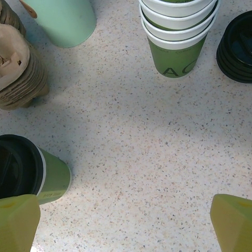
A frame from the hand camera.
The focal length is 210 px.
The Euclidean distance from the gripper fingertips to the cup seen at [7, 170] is 16.2 cm.
